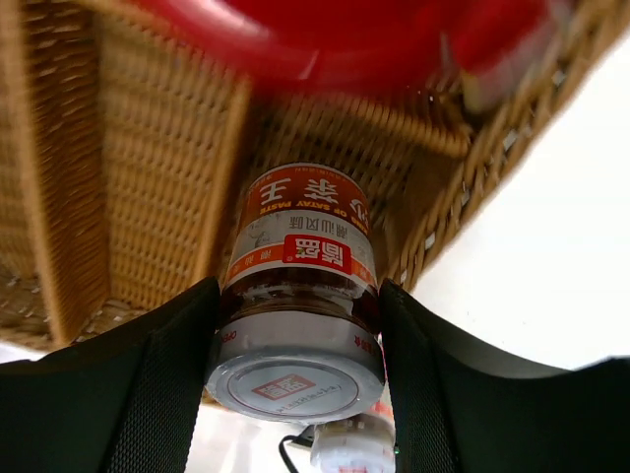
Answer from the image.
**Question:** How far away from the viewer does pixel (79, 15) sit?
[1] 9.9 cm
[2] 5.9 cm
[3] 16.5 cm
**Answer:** 3

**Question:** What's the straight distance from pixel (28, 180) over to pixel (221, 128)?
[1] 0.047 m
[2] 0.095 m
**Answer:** 2

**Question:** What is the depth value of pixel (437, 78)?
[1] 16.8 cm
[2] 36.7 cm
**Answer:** 1

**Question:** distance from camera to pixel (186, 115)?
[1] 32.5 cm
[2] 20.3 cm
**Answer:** 2

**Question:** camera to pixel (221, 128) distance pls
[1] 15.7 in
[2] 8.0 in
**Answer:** 2

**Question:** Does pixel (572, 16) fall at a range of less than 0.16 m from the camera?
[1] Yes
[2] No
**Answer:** 1

